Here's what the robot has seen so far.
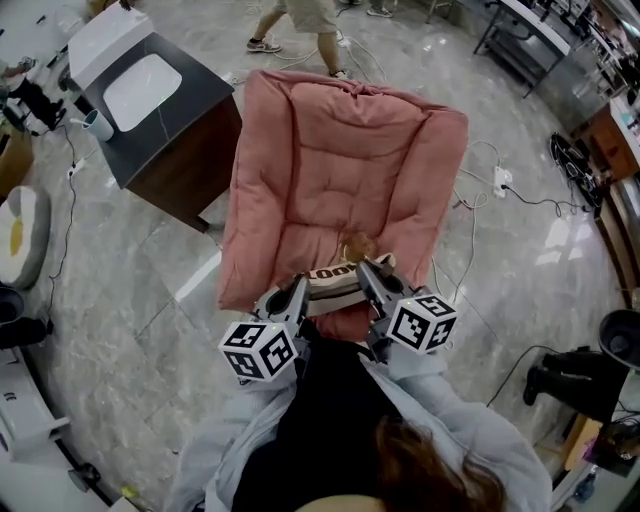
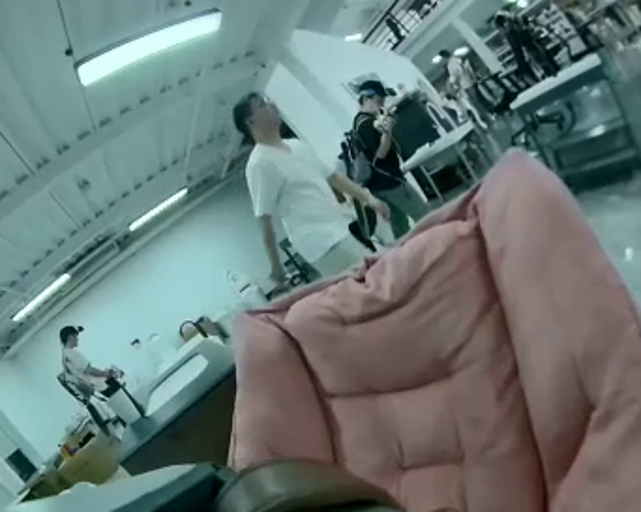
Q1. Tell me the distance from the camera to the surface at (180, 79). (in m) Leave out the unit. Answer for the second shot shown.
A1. 2.68

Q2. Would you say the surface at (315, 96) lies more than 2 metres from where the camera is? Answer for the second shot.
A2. Yes.

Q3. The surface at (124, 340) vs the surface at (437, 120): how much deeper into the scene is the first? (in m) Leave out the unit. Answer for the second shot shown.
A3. 0.42

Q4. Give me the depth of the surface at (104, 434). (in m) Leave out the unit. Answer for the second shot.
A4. 2.13

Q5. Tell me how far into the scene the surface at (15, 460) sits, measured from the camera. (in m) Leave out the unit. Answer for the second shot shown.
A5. 1.61

